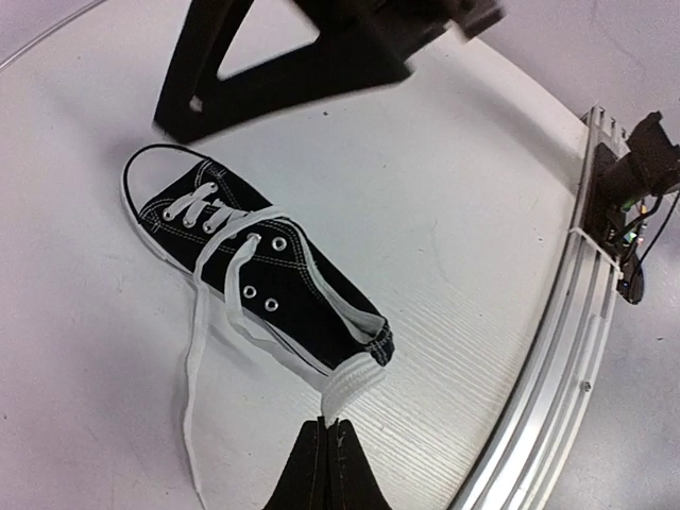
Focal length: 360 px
The photo places the spot at pixel [400, 350] at a depth of 28.1 cm.
From the lens, the spot at pixel [459, 388] is about 27.8 cm away.
The depth of the spot at pixel [397, 273] is 30.6 cm.
